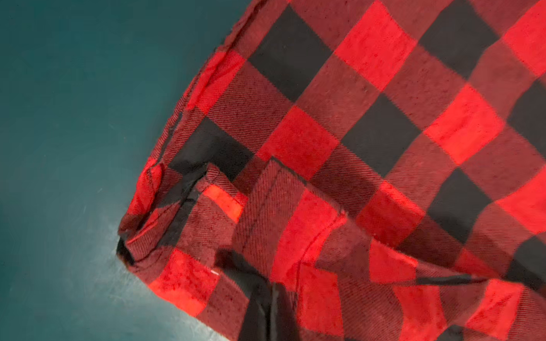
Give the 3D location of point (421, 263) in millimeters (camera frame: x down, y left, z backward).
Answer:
(58, -100, -180)

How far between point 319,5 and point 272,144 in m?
0.086

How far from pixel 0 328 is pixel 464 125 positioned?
345 mm

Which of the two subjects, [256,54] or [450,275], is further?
[450,275]

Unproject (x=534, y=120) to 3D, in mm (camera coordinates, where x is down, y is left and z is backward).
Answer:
(-33, -183, -186)

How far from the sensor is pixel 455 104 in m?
0.178

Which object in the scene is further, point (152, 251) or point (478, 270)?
point (478, 270)

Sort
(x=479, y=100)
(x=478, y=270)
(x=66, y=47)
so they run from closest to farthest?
(x=66, y=47) → (x=479, y=100) → (x=478, y=270)

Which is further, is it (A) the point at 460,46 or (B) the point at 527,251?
(B) the point at 527,251

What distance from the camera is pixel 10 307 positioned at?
176 mm

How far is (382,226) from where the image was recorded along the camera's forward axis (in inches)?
7.35

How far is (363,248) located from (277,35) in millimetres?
140

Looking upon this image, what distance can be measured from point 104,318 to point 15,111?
0.141 meters

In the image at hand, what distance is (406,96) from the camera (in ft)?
0.569

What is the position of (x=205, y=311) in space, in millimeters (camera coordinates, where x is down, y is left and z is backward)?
(85, 44, -170)

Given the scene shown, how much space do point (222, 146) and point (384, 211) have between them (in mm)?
119

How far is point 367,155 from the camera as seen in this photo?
17.8 cm

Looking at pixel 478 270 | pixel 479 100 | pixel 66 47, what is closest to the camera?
pixel 66 47

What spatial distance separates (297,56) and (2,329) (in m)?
0.265

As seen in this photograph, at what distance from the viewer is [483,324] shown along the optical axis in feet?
0.652

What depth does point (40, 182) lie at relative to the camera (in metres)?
0.165

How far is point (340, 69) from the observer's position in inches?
6.57

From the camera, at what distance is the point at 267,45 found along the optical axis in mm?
161
